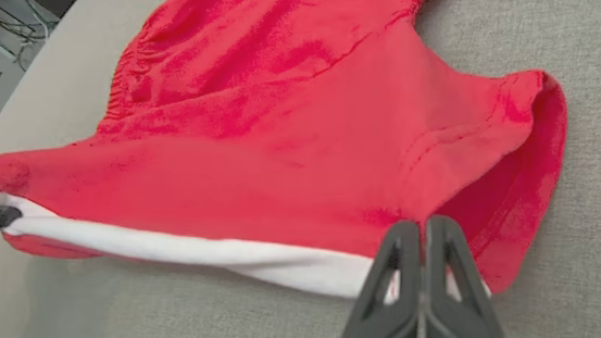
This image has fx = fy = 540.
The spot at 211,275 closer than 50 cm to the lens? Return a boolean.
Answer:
True
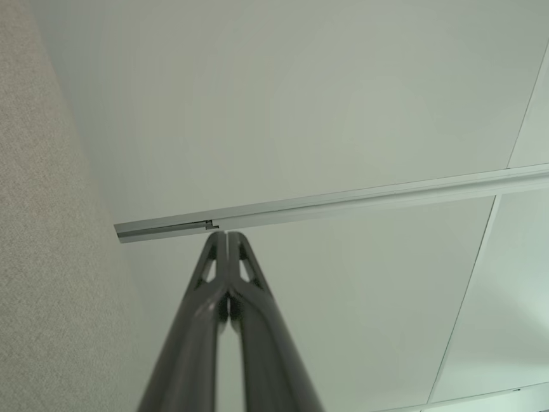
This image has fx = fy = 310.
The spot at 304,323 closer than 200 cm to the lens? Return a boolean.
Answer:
True
